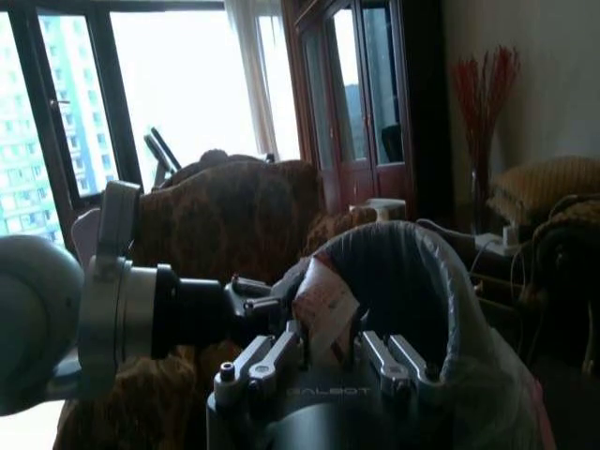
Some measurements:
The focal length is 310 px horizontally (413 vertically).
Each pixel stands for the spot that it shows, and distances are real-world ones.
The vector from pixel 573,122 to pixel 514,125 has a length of 1.0 feet.
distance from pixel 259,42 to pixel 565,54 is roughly 8.5 feet
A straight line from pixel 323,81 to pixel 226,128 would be 3.7 feet long.
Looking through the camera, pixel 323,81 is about 9.9 feet away.
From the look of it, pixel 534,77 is 5.9 feet from the camera.
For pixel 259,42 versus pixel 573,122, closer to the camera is pixel 573,122.
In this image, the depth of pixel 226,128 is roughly 10.9 feet.
